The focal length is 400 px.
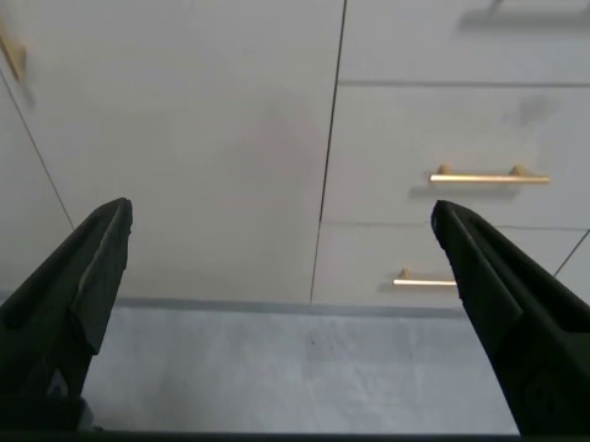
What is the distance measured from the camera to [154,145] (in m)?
0.478

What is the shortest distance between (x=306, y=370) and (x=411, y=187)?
388 mm

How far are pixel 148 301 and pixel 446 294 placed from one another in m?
0.546

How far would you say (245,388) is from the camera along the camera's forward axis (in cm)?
69.4

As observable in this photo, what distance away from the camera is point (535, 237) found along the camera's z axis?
1.997ft

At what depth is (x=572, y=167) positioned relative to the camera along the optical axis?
521mm

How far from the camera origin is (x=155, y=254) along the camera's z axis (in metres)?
0.617

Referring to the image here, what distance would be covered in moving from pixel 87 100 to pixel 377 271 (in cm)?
47.9

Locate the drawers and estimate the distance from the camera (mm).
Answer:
(478, 135), 483 mm

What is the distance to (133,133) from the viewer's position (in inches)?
18.32

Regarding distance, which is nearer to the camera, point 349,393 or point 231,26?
point 231,26

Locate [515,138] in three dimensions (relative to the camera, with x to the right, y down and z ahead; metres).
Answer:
(0.253, -0.096, 0.487)

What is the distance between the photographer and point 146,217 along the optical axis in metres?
0.562

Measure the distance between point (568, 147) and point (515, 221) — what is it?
0.122m

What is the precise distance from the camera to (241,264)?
2.077ft

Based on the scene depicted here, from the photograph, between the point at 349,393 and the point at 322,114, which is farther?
the point at 349,393

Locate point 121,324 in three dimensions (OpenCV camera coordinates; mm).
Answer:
(-339, 203, 750)
